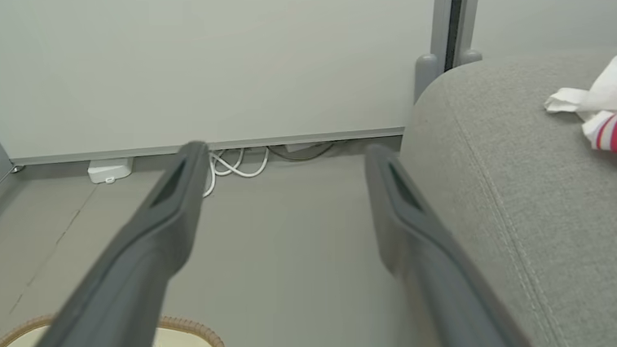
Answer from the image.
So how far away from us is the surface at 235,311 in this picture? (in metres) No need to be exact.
0.63 m
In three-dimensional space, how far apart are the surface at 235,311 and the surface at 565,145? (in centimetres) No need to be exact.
51 cm
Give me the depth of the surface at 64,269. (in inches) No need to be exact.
29 in
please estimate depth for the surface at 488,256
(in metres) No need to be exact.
0.29 m
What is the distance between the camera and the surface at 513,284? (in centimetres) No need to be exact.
26 cm
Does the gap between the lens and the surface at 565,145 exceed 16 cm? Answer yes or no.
yes
